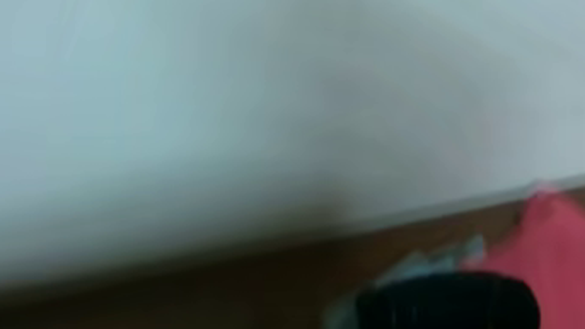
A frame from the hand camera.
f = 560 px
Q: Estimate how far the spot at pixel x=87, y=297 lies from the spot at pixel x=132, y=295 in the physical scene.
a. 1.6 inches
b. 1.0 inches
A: a
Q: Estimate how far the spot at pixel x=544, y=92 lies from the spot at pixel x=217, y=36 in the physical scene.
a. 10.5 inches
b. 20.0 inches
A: a
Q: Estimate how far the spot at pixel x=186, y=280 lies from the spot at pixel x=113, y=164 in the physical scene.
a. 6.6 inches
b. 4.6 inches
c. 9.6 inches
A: a
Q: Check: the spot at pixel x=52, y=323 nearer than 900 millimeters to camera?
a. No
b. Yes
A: b
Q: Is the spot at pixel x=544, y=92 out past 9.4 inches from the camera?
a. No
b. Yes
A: b
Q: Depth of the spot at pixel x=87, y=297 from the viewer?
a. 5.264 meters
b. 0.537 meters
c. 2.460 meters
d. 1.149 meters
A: b
